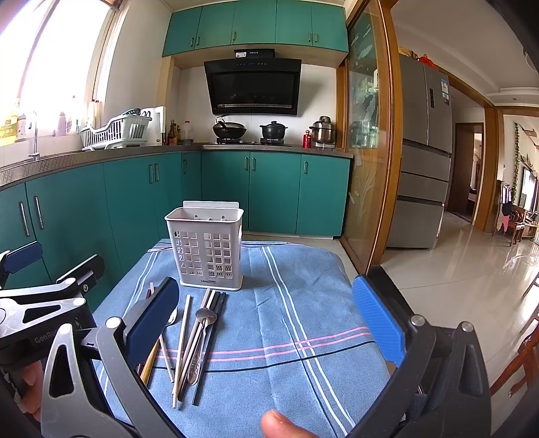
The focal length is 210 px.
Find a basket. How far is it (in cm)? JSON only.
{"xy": [204, 231], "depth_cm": 35.9}
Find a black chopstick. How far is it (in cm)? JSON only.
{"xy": [223, 297], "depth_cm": 38.6}
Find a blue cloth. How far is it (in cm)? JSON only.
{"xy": [292, 298], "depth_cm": 39.4}
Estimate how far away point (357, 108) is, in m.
1.46
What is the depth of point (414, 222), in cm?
153.3
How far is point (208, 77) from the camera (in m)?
1.58
